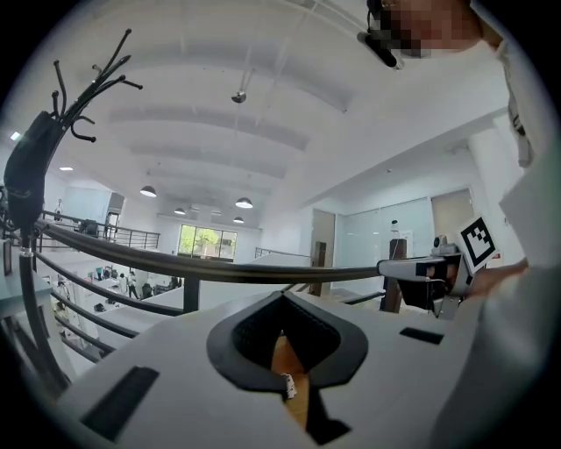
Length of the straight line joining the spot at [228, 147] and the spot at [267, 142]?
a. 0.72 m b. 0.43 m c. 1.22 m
c
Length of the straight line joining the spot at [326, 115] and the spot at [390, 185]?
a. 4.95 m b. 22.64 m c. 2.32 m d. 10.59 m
c
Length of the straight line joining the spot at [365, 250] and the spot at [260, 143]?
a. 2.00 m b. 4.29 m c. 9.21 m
b
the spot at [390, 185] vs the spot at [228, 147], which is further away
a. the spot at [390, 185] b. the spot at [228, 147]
b
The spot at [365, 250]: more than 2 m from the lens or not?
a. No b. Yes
b
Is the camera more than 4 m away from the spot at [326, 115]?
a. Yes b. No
b
